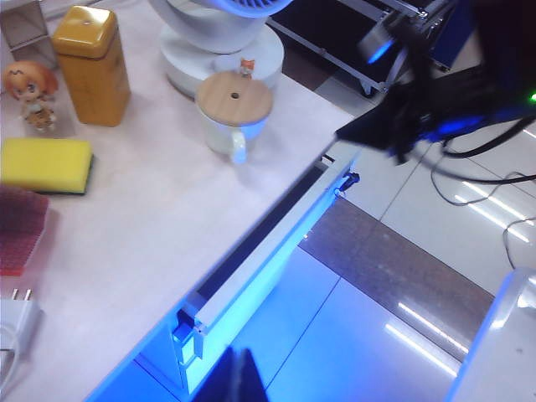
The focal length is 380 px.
**How deep is the white mug at pixel x=233, y=141 relative to the fingertips, in the gripper's pointing direction? Round it.**
Looks like 40 cm.

**Sideways move to line up with the white mug at pixel x=233, y=141, please. Round it.**
Roughly 5 cm to the left for the white mug at pixel x=233, y=141.

